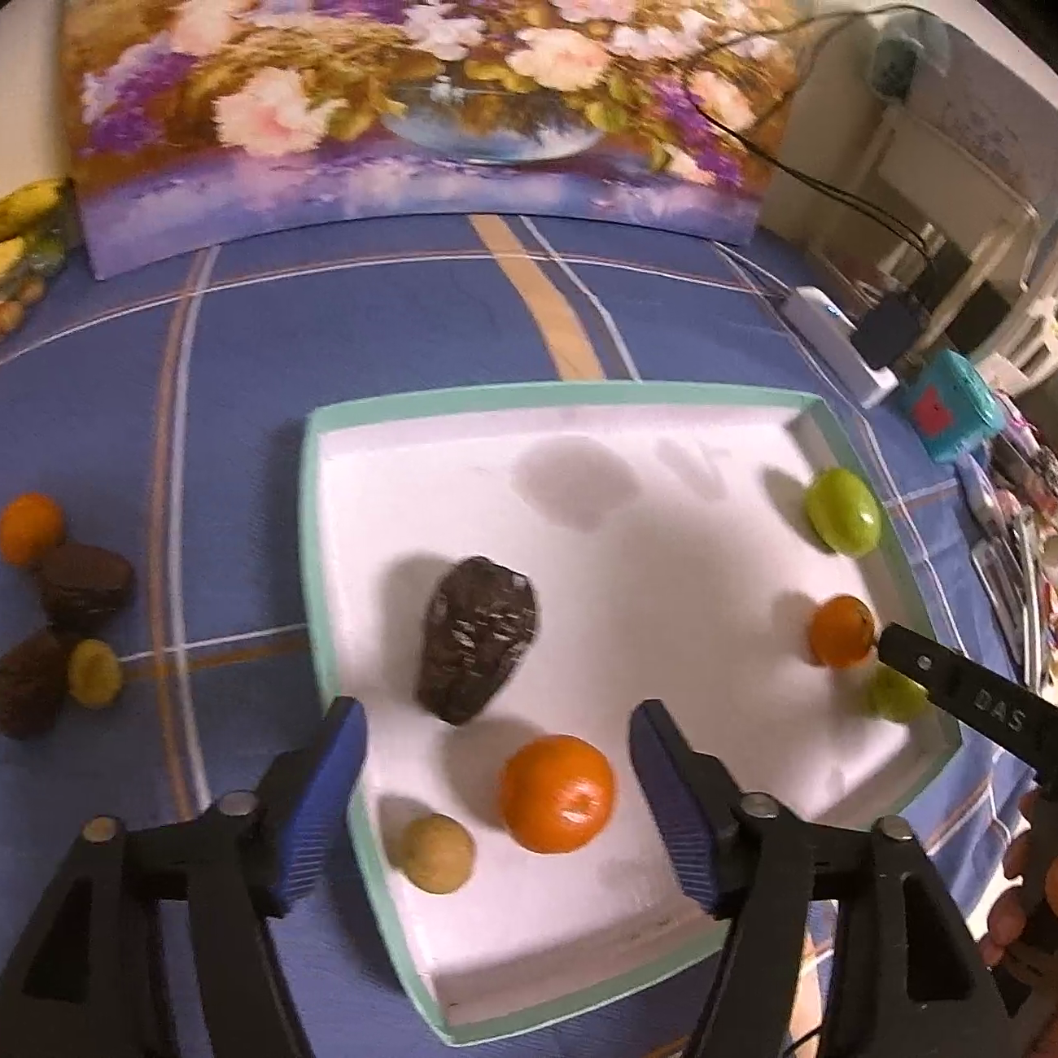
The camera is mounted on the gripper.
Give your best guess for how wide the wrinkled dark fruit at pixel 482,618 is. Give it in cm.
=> 3.3 centimetres
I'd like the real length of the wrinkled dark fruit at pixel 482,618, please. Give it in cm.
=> 5.2 centimetres
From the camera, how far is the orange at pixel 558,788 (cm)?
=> 13.7 centimetres
